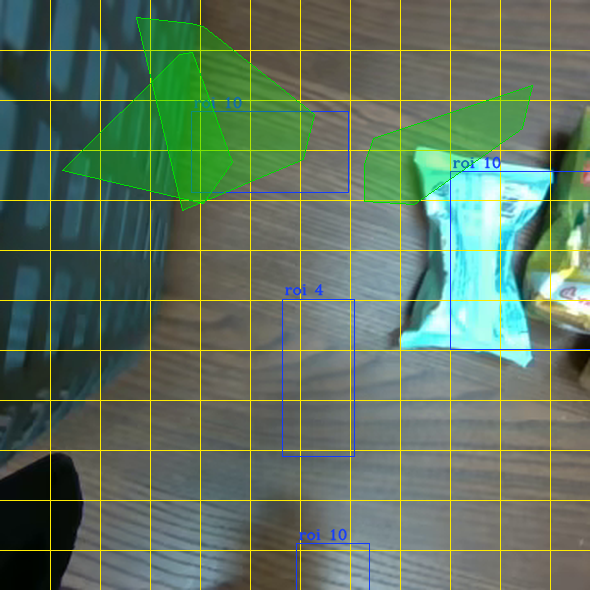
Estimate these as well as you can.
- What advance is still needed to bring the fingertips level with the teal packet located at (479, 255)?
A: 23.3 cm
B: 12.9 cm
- A
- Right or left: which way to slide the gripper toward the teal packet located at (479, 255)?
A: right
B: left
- A
